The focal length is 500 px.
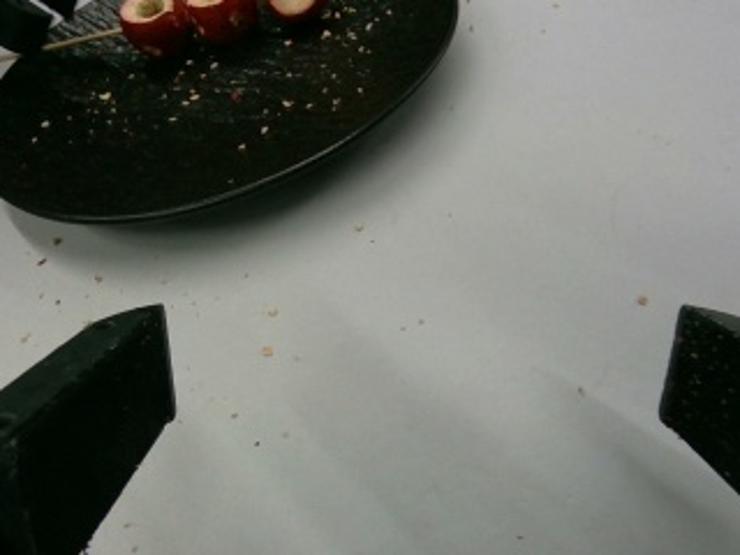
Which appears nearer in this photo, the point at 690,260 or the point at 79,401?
the point at 79,401

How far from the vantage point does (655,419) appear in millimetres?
114

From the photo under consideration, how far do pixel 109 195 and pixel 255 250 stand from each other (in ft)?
0.175

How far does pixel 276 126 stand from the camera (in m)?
0.187

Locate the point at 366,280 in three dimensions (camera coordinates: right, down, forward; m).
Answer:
(-0.001, 0.001, 0.152)

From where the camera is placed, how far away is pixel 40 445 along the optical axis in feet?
0.191

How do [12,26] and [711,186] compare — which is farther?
[12,26]

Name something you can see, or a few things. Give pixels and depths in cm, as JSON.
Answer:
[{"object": "white bench", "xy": [528, 209], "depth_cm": 15.6}]

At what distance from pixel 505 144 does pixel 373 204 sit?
0.167ft

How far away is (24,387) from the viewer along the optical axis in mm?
64

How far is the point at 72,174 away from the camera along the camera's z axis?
0.184 meters

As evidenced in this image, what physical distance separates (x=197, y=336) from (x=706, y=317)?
128 millimetres

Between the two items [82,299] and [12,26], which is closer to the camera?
[82,299]

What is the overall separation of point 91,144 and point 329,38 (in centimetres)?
10.8

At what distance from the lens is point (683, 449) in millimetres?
109

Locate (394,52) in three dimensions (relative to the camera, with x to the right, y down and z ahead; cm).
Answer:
(0.9, -8.7, 19.3)

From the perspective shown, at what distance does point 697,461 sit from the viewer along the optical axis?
0.107m

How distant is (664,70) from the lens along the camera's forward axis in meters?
0.181
